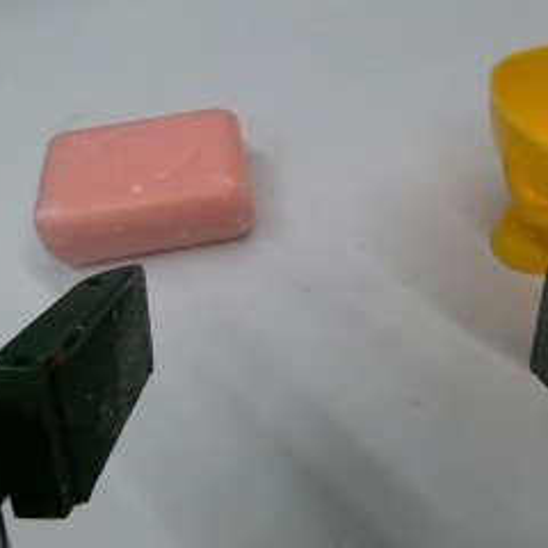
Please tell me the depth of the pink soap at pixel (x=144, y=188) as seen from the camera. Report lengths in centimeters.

17.5 centimeters

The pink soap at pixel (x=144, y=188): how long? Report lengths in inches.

2.9 inches

